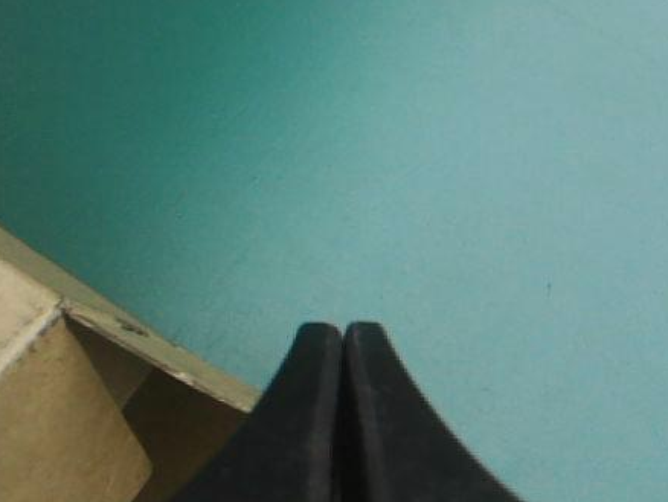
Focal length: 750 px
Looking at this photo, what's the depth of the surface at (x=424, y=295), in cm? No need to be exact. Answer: The surface at (x=424, y=295) sits about 41 centimetres away.
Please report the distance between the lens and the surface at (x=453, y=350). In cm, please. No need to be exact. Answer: Somewhere near 40 centimetres.
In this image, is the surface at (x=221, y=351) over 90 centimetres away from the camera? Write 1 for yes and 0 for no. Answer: 0
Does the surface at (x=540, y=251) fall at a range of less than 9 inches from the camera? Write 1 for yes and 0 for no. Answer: 0
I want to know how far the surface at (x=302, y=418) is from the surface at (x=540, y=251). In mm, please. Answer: I get 349 millimetres.
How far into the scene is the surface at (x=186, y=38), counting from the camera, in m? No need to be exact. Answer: Somewhere near 0.43 metres.
